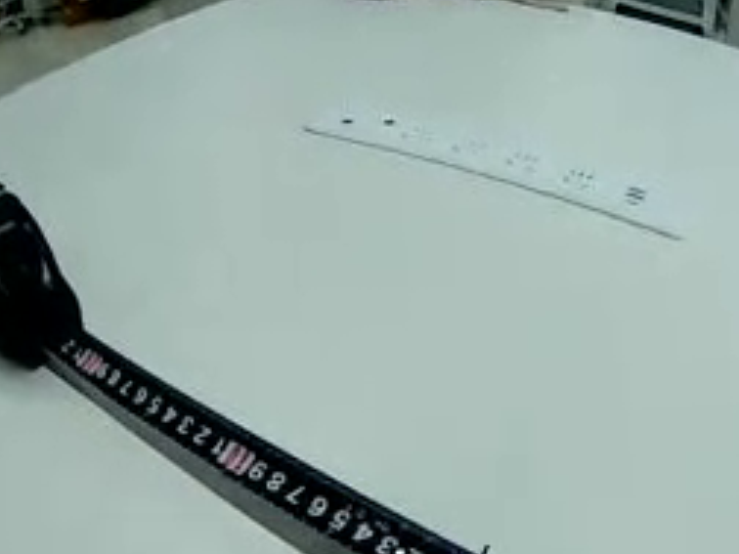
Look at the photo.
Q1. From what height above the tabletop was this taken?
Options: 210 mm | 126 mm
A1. 210 mm

